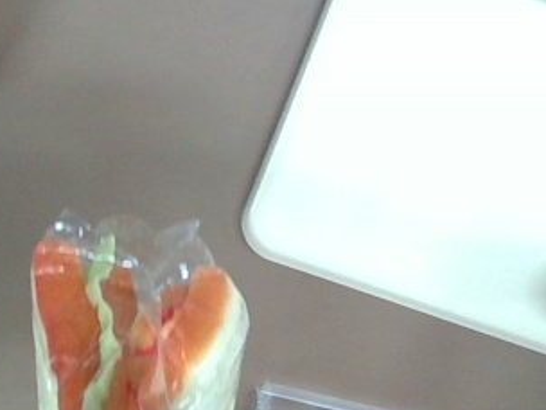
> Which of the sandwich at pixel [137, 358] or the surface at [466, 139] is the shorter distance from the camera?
sandwich at pixel [137, 358]
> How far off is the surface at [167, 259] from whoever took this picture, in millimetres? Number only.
181
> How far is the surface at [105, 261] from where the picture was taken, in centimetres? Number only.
17
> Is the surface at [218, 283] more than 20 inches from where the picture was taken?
No.
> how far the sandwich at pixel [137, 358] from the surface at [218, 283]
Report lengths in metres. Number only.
0.04
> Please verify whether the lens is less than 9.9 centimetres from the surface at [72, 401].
No.
